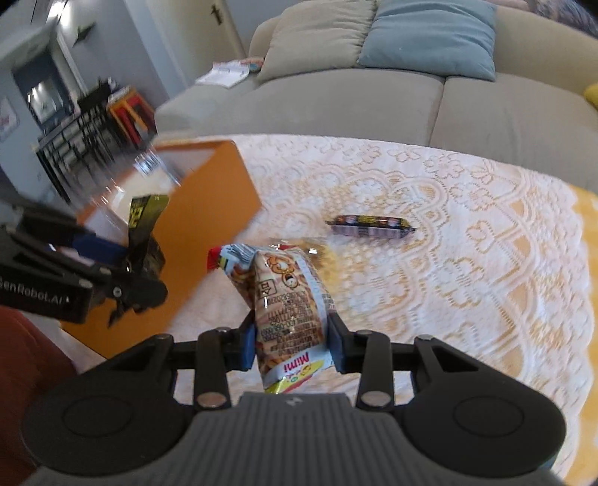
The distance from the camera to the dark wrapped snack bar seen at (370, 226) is 301 mm.
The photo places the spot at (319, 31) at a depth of 786 mm.
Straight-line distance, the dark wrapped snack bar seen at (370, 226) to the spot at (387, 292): 77 mm.
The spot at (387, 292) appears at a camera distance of 266 mm.
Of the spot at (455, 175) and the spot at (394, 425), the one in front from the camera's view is the spot at (394, 425).
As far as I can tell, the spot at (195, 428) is 45 mm from the camera.
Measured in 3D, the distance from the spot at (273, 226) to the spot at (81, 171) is 3959 mm.
